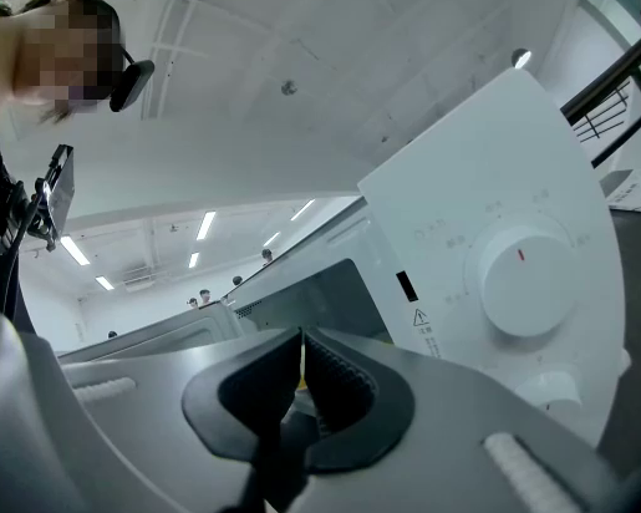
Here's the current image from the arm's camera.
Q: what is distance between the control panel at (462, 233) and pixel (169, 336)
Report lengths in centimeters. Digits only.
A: 38.3
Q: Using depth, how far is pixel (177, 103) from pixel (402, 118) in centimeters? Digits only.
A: 439.2
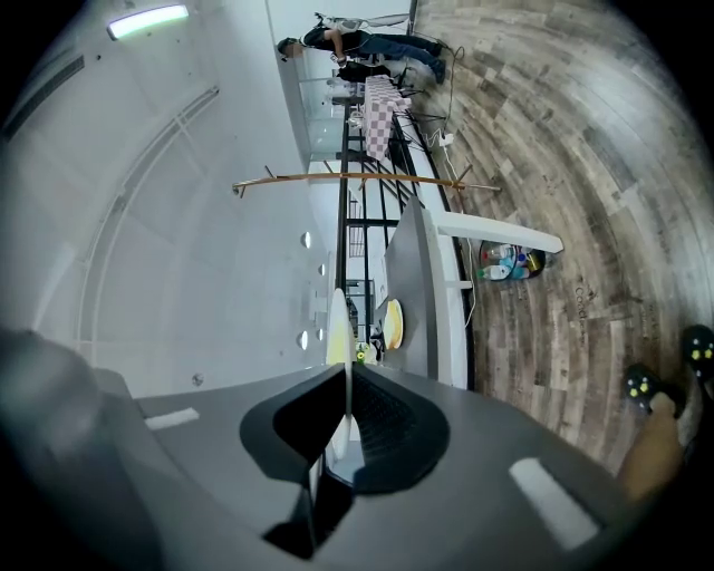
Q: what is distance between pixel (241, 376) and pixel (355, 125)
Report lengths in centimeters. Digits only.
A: 473.1
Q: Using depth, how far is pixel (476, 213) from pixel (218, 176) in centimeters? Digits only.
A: 408.4
